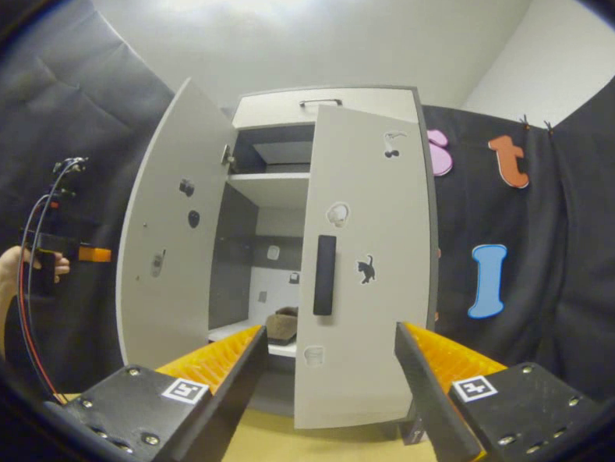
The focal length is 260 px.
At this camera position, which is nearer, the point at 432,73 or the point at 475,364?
the point at 475,364

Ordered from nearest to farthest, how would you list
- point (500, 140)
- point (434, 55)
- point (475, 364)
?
point (475, 364), point (500, 140), point (434, 55)

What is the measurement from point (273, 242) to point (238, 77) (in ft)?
6.666

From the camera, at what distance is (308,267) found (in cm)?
41.9

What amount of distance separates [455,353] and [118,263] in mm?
411

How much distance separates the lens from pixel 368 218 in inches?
18.14

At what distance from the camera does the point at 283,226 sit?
33.52 inches

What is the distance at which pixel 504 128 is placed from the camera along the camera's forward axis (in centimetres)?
81.4

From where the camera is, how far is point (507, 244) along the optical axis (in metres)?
0.744

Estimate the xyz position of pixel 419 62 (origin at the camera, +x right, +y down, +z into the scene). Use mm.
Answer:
(931, -1661, 1531)

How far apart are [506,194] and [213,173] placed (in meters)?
1.056

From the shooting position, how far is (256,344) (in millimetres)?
125

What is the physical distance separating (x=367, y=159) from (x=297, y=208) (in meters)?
0.414

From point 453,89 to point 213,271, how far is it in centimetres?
263.8

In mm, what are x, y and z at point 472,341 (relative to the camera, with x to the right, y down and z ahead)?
(619, 492, 715)

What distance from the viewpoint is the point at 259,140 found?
71.9 centimetres

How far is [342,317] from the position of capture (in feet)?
1.364

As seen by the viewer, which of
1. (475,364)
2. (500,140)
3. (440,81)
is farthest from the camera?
(440,81)

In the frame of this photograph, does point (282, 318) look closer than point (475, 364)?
No

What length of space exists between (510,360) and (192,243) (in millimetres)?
1243

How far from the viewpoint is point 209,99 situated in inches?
18.60

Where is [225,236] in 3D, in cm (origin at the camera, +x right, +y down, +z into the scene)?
(-22.1, 1.6, 64.8)

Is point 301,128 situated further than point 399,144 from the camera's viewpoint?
Yes
